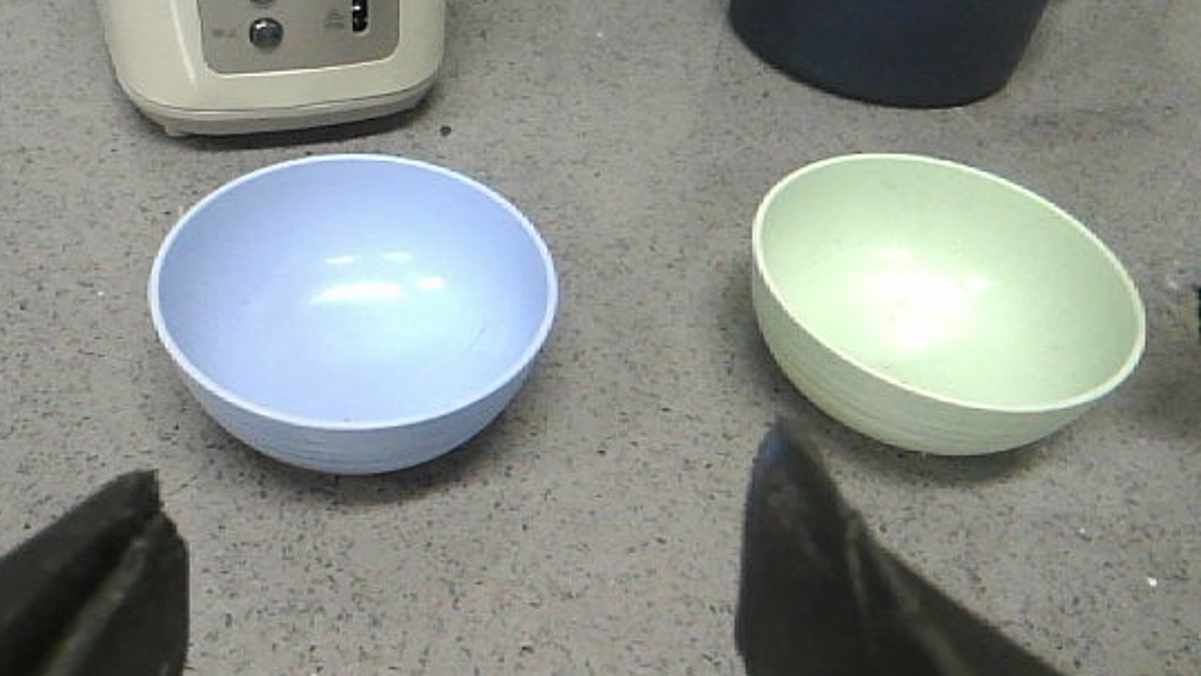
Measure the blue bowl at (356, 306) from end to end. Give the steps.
True size ≈ 12.5 cm
Endpoints: (152, 314), (554, 314)
Apparent size = 554 − 152 = 402 px
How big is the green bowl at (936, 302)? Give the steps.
True size ≈ 12.5 cm
Endpoints: (755, 304), (1141, 304)
Apparent size = 1141 − 755 = 386 px
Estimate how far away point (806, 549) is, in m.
0.099
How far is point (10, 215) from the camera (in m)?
0.447
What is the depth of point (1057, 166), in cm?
52.4
